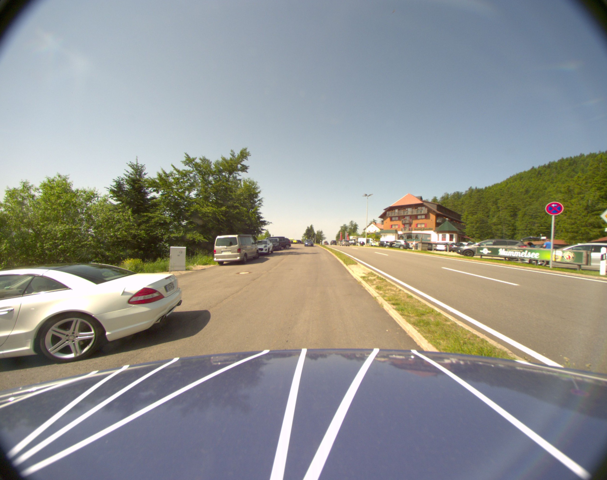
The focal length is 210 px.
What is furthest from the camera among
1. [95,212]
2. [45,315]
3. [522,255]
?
[95,212]

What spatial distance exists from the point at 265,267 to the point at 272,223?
18618mm

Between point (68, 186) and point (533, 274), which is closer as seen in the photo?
point (533, 274)

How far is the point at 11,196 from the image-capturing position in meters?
10.5

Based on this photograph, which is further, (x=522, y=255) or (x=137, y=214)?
(x=137, y=214)

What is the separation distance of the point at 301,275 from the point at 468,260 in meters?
11.9

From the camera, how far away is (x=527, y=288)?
672cm

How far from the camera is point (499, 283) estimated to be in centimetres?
743

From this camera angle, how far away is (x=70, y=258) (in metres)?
11.7

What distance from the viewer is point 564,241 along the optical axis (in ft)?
144

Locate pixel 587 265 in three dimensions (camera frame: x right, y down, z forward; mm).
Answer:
(14212, 1180, 10725)

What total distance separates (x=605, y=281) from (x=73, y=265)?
2565 centimetres

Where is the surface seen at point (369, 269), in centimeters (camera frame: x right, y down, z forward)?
(332, 138, 1098)

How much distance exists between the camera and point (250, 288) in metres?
7.49

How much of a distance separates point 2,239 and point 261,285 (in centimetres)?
1326

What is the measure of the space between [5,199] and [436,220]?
84.0m

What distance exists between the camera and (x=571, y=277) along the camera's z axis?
8415 mm

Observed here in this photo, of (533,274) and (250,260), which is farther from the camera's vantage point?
(250,260)

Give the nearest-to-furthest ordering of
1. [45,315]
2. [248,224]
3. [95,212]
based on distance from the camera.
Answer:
[45,315] → [95,212] → [248,224]

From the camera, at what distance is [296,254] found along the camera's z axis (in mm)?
20701

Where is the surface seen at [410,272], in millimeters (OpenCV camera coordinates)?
(4917, 1406, 9920)

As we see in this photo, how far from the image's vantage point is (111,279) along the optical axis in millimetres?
3881

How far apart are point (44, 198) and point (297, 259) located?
1647 centimetres
